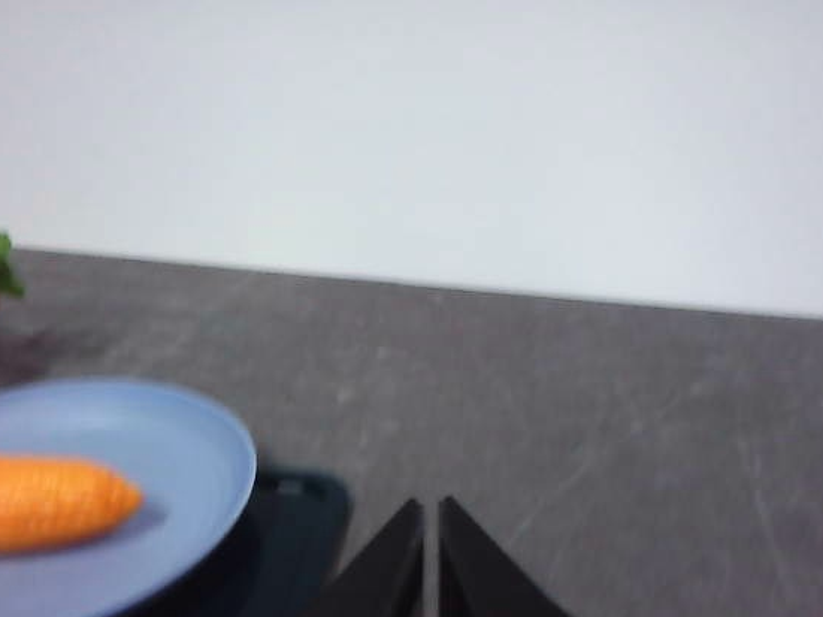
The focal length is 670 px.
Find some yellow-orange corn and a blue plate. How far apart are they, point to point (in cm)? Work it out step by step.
Yellow-orange corn: at (5, 504), depth ≈ 29.6 cm
Blue plate: at (174, 441), depth ≈ 39.2 cm
Difference in the image plane ≈ 4.0 cm
Depth difference = 39.2 − 29.6 = 9.6 cm
Total distance = √(difference in the image plane² + depth difference²) = √(4.0² + 9.6²) = 10.4 cm
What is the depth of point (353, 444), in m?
0.430
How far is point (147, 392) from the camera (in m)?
0.408
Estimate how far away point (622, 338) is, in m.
0.630
